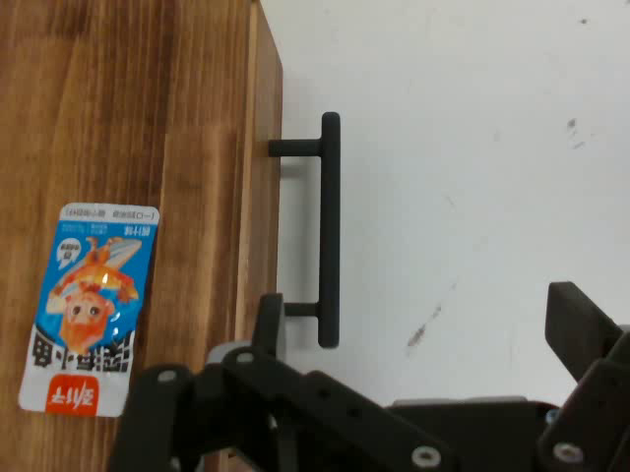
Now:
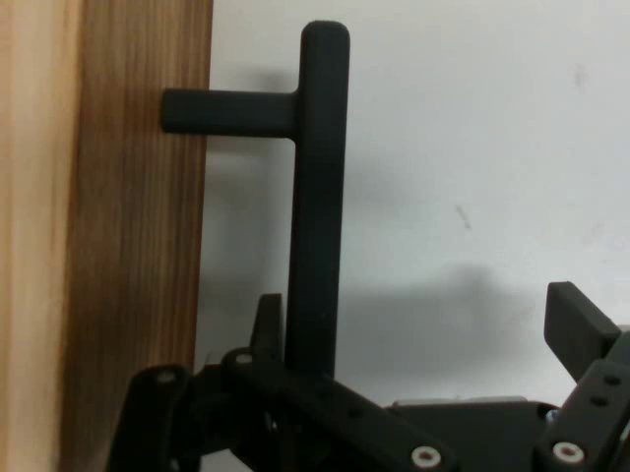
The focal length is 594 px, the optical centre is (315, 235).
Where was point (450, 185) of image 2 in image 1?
[441, 186]
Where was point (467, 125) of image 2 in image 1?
[446, 159]
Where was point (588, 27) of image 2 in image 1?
[498, 114]
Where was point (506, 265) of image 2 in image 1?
[471, 220]
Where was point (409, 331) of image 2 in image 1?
[427, 253]
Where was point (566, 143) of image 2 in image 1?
[493, 164]
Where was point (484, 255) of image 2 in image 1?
[460, 216]
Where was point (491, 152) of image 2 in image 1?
[459, 170]
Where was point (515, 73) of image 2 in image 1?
[466, 135]
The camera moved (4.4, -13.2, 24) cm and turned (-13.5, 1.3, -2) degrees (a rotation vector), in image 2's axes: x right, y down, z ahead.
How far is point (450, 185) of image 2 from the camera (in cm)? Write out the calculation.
In image 1: (441, 186)
Lens distortion: small
With the camera's turn undone = (441, 186) rotated by (13.5, -1.3, 2) degrees = (437, 45)
Disparity in y = 45 − 185 = -140 px
Pixels from centre = 45 − 235 = -190 px
Depth = (focal length × move down − pixels from centre × move ahead) / disparity = (594 × (-13.2) − (-190) × 24) / (-140) = (-7840.8 − (-4560)) / (-140) = -3280.8 / (-140) = 23.4 cm
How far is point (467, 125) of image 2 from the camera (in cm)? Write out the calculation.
In image 1: (446, 159)
Lens distortion: small
With the camera's turn undone = (446, 159) rotated by (13.5, -1.3, 2) degrees = (445, 15)
Disparity in y = 15 − 125 = -110 px
Pixels from centre = 15 − 235 = -220 px
Depth = (focal length × move down − pixels from centre × move ahead) / disparity = (594 × (-13.2) − (-220) × 24) / (-110) = (-7840.8 − (-5280)) / (-110) = -2560.8 / (-110) = 23.3 cm
